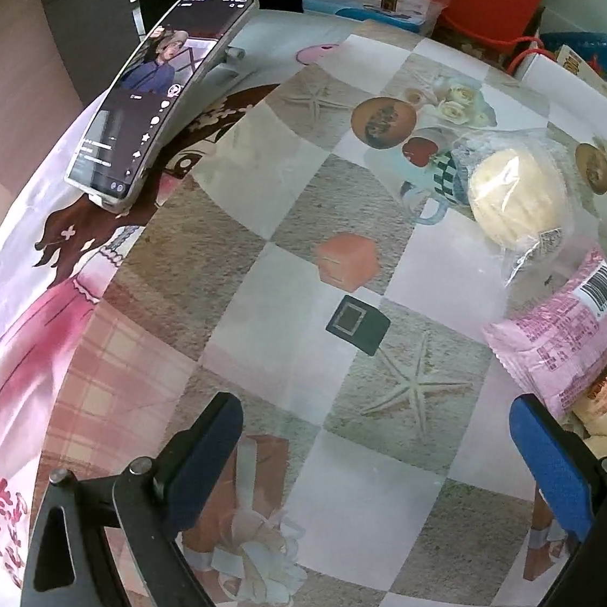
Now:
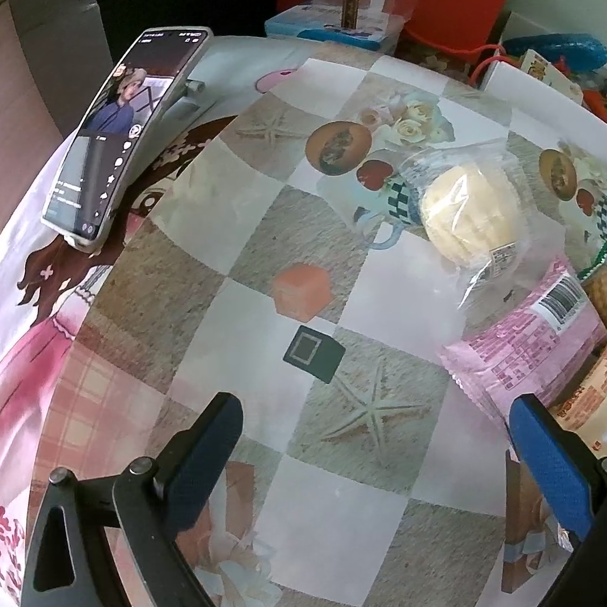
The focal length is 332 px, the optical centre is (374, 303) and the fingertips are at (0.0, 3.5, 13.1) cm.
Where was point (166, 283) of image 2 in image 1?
[204, 244]
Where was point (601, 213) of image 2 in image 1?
out of view
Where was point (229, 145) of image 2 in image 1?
[274, 110]
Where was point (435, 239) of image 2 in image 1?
[482, 218]
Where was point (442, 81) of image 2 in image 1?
[484, 67]
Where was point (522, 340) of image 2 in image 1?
[566, 322]
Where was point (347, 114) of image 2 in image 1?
[392, 91]
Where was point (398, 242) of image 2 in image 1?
[444, 219]
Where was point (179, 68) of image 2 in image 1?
[222, 31]
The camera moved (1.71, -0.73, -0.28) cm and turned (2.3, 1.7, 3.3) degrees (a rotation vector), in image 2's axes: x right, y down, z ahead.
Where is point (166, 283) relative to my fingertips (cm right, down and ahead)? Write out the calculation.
Same point in image 1: (204, 244)
Lens distortion: too large to triangulate
Estimated depth: about 13.6 cm
Right of the camera: about -9.9 cm
Down from the camera: about -1.0 cm
Offset = (right, down, depth) - fingertips = (-9.9, -1.0, 13.6) - (0.0, 3.5, 13.1) = (-9.9, -4.5, 0.5) cm
Between the fingers? no
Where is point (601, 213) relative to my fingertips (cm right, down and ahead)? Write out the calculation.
Same point in image 1: out of view, so can't triangulate
Estimated depth: about 22.2 cm
Right of the camera: about 19.0 cm
Down from the camera: about -7.5 cm
Offset = (right, down, depth) - fingertips = (19.0, -7.5, 22.2) - (0.0, 3.5, 13.1) = (19.0, -11.0, 9.1) cm
Between the fingers? no
